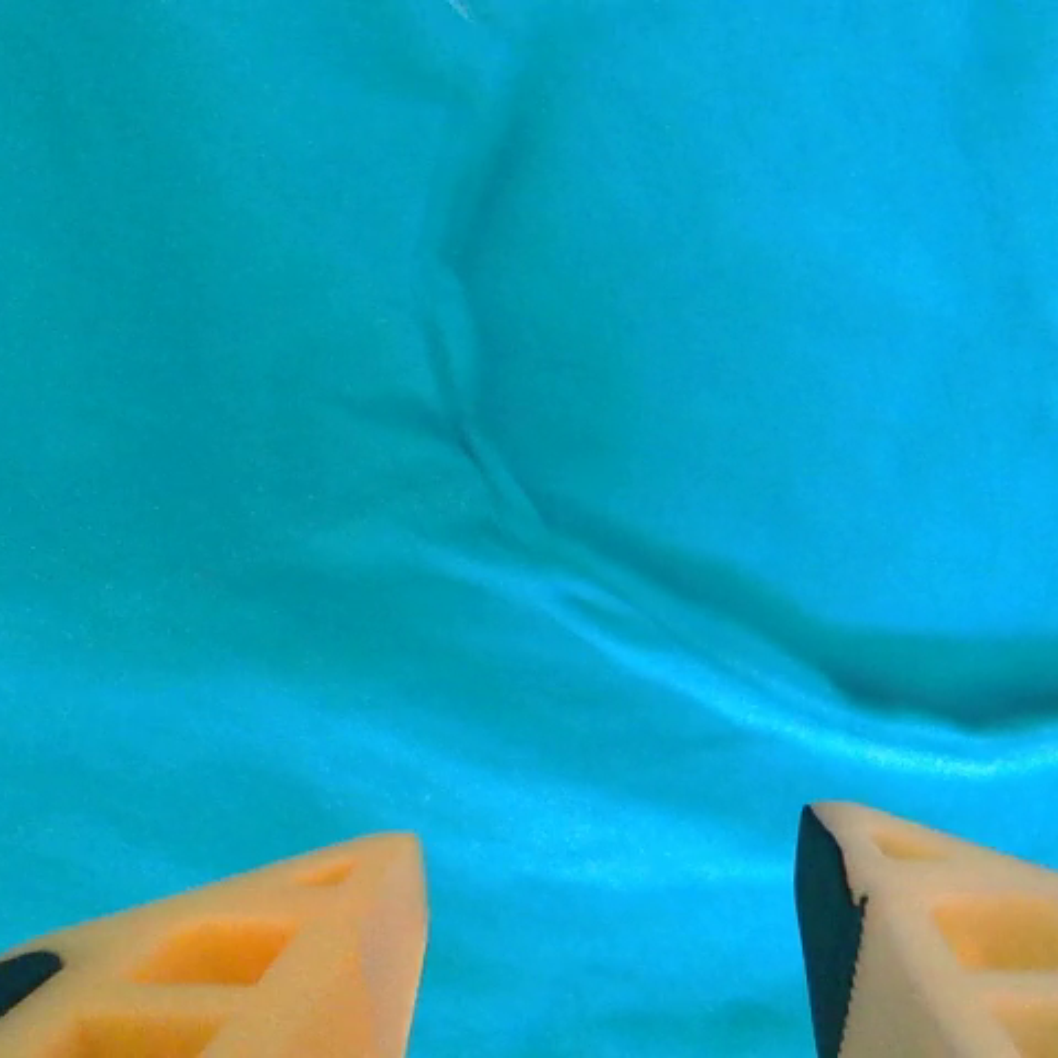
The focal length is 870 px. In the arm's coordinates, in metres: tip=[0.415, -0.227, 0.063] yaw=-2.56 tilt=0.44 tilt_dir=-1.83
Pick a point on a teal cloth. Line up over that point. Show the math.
Teal cloth: pixel (576, 439)
Spot straight below the gripper: (521, 717)
Gap right in the image ~ 0.009 m
Gap up in the image ~ 0.042 m
Image right, in the arm's axes = (cos(yaw), sin(yaw)) = (cos(-2.56), sin(-2.56)) = (-0.836, -0.549)
Image up, in the arm's axes = (-sin(yaw), cos(yaw)) = (0.549, -0.836)
Move = gap right * image right + gap up * image up = 0.009 * (-0.836, -0.549) + 0.042 * (0.549, -0.836) = (0.016, -0.040) m
Goal = tip + move = (0.415, -0.227) + (0.016, -0.040) = (0.431, -0.267) m
Length of the move = sqrt(0.016**2 + (-0.040)**2) = 0.043 m
Lined up to begin with (within 0.02 m)? 0.043 >= 0.02, so no
